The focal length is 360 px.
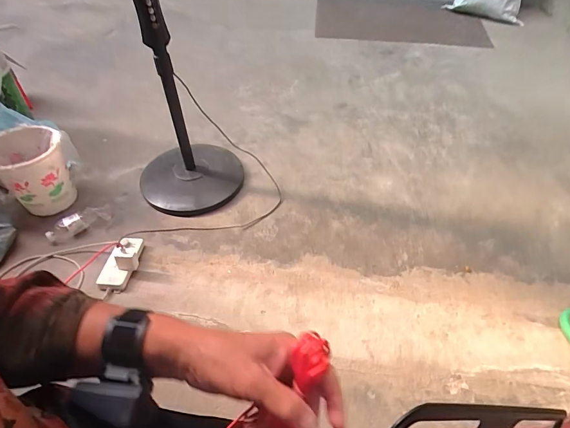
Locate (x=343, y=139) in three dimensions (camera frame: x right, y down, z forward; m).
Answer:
(0.254, -0.320, 1.568)

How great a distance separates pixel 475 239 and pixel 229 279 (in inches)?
30.78

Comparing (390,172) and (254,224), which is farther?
(390,172)

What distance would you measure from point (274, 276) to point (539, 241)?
2.736 ft

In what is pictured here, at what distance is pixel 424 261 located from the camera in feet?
3.631

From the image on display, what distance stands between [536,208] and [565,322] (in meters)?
0.431

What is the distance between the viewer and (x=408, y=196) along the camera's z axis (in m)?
1.329

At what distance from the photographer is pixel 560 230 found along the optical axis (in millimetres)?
1159

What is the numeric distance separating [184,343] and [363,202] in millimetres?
1099

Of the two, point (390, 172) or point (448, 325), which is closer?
point (448, 325)

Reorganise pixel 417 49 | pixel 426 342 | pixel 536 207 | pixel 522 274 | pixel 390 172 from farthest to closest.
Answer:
pixel 417 49
pixel 390 172
pixel 536 207
pixel 522 274
pixel 426 342

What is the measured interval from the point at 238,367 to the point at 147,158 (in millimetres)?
1401

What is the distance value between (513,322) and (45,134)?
1.557 m

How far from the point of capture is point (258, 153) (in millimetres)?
1510

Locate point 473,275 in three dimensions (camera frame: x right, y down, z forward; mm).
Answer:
(555, 182, 1061)

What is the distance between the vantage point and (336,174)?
141.6 centimetres

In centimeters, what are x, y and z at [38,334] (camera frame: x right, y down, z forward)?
(-20.5, 10.1, 29.3)

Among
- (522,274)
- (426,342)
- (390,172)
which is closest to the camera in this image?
(426,342)

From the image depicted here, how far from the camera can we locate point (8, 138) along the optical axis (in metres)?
1.219

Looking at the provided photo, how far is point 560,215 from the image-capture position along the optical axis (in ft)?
3.936

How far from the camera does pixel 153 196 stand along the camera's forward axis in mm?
1369

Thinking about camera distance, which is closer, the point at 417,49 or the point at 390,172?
the point at 390,172

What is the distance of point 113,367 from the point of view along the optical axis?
0.976 feet
